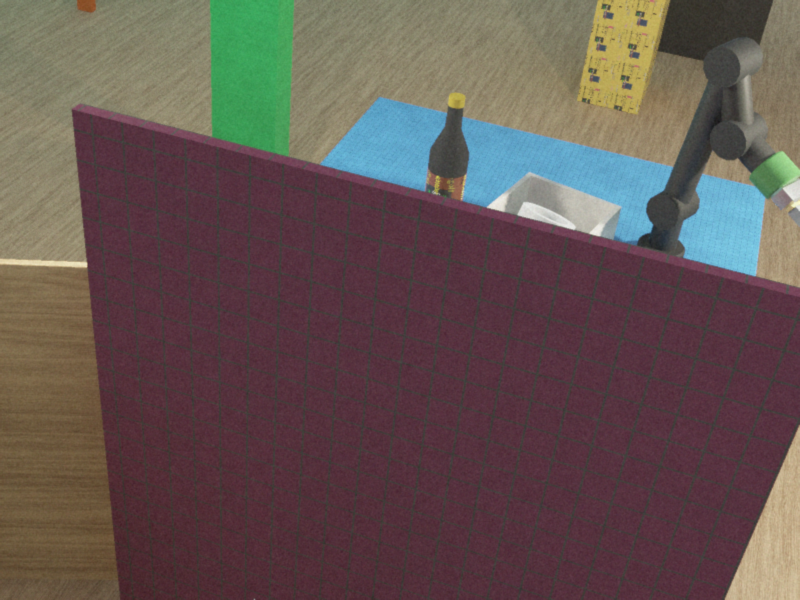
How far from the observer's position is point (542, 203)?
6.940 ft

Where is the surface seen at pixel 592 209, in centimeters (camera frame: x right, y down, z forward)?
(37.4, -17.6, 205.9)

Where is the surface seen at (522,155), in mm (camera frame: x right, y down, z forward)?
(280, -330, 2422)

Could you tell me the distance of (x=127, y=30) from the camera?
4.35m

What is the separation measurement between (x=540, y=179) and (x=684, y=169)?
28.0 cm

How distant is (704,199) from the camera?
2.33 m

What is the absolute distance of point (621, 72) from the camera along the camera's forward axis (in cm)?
407.3

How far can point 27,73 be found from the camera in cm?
394.6

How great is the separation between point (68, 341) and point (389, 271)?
720 millimetres

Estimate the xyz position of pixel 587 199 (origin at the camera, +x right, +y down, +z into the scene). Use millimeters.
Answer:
(364, -195, 2055)

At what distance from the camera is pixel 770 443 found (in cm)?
126.9

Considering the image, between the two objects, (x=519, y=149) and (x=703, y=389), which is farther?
(x=519, y=149)

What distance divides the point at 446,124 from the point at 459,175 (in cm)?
10.1

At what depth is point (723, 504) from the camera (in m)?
1.34

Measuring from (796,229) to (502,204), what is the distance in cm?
189.8

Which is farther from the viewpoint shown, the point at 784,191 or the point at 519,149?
the point at 519,149

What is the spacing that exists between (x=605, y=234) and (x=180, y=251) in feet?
2.98

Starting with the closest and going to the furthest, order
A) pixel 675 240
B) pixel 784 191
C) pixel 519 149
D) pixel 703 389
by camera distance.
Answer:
1. pixel 703 389
2. pixel 784 191
3. pixel 675 240
4. pixel 519 149

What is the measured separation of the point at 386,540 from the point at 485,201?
2.906 ft

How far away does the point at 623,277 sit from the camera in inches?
47.71

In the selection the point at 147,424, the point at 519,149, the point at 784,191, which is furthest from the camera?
the point at 519,149

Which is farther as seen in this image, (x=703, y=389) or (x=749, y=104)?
(x=749, y=104)

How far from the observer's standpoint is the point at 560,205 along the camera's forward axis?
6.872 feet
